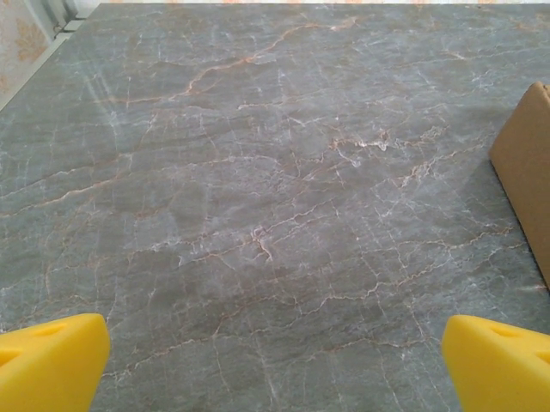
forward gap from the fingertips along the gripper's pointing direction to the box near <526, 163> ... 4.2 inches
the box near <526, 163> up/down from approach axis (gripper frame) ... 0.6 inches up
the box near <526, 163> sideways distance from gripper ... 5.3 inches right
